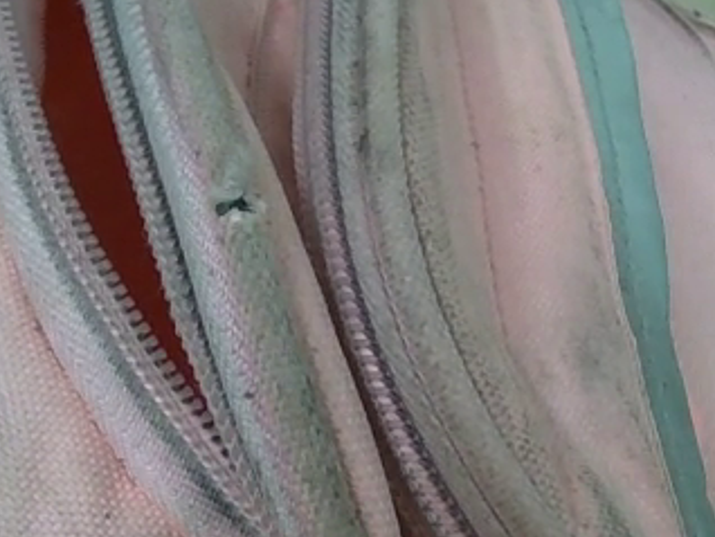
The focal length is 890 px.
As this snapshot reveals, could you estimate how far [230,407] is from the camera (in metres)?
0.08

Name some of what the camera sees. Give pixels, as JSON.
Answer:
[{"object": "open zip", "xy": [97, 223]}]

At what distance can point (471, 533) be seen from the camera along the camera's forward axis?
0.09 m

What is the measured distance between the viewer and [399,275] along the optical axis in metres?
0.09

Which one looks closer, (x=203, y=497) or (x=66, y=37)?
(x=203, y=497)

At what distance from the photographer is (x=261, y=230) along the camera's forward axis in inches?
3.22

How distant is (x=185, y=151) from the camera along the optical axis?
8.3 centimetres

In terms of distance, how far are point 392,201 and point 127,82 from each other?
3.0 centimetres

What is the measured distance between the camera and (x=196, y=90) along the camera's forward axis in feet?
0.29

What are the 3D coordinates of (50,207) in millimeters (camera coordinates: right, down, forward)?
(-31, -6, 92)

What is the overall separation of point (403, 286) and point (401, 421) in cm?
1.5

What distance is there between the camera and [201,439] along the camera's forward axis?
83 millimetres

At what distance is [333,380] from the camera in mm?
80

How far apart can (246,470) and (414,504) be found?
0.70 inches

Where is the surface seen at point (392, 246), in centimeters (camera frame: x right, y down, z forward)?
(0.4, -0.2, 9.6)

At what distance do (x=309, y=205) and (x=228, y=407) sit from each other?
26 mm
